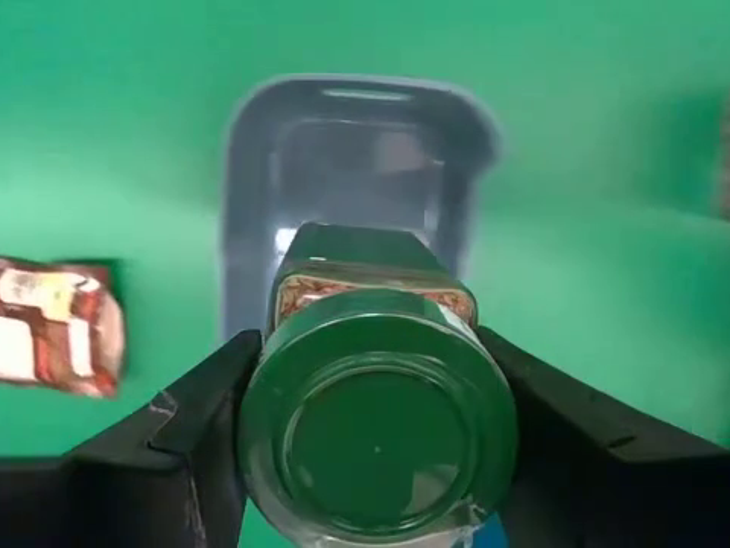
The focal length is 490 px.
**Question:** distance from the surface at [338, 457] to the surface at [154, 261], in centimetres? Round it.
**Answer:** Roughly 21 cm

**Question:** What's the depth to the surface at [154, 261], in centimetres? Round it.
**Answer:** Roughly 26 cm

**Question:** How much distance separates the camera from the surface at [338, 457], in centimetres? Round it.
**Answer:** Roughly 7 cm

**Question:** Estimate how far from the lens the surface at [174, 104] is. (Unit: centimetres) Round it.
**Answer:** Roughly 24 cm

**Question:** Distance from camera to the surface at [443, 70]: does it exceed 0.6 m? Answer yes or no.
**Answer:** No

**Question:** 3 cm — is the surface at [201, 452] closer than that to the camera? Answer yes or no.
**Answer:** No

